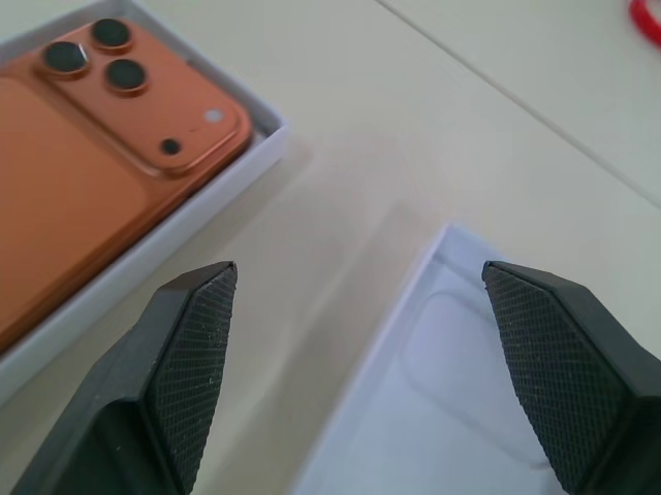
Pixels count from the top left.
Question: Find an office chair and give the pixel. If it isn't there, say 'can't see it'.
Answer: can't see it

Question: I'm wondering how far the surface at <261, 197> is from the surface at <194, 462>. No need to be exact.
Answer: 11 centimeters

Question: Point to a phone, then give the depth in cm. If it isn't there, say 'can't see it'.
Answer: <94, 155>, 14 centimeters

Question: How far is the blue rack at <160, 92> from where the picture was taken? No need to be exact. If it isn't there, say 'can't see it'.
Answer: can't see it

